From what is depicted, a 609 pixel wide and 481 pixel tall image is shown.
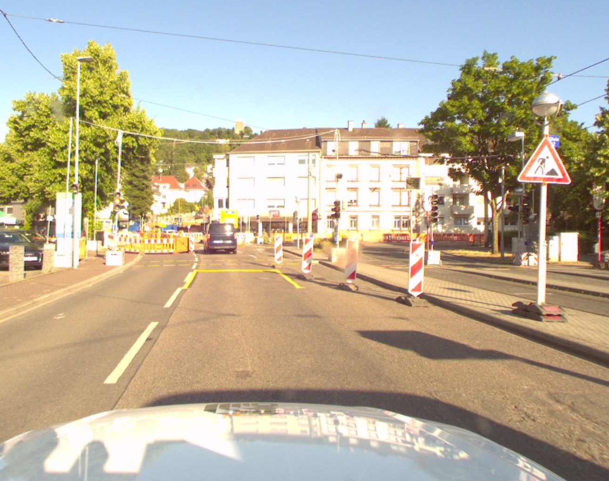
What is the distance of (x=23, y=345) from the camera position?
18.7 feet

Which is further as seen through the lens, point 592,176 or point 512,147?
point 512,147

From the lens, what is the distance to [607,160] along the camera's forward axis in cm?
1891

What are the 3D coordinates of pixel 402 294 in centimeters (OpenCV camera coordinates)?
(217, 124, 1113)

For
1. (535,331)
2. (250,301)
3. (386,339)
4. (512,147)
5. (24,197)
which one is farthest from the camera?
(24,197)

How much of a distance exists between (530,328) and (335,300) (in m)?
3.75

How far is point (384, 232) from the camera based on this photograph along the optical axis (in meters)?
63.9

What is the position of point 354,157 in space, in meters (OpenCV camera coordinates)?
(6.18, -11.16, 63.19)

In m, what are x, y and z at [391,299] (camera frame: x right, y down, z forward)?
(1.81, 1.26, 10.37)

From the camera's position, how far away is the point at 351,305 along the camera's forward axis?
30.7 feet

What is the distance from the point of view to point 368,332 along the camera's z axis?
6925 mm

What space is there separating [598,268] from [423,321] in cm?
1558

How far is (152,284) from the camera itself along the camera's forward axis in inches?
486

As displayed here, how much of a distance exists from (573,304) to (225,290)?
25.1 feet

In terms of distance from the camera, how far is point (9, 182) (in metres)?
42.6

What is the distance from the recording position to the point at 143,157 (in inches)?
1232

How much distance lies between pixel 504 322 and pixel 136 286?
8.81m

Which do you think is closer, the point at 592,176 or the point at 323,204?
the point at 592,176

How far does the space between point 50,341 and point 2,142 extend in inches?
1930

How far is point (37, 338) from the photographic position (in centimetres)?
610

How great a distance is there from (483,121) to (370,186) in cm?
3370

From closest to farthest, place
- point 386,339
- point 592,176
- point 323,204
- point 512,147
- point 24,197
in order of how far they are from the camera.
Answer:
point 386,339 < point 592,176 < point 512,147 < point 24,197 < point 323,204

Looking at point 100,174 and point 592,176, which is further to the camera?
point 100,174
